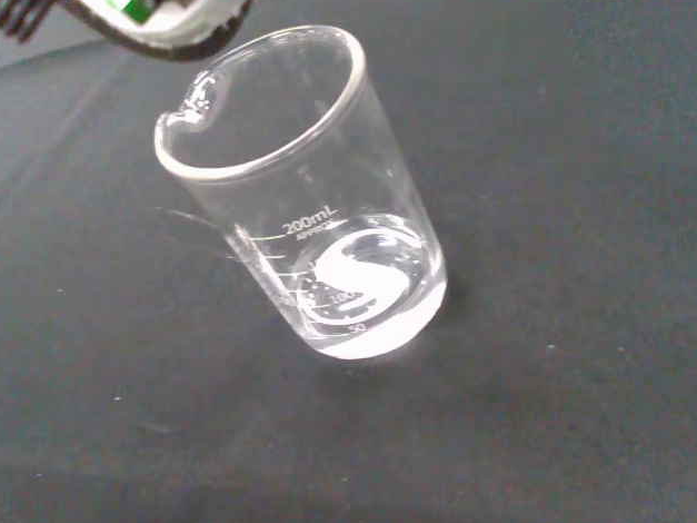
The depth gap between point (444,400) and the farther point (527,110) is 8.0 cm.
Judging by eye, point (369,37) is 39.9 cm from the camera.
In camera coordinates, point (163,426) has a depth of 26.1 cm.
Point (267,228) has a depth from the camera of 20.3 cm.
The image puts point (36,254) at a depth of 37.6 cm.
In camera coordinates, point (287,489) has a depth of 22.4 cm.
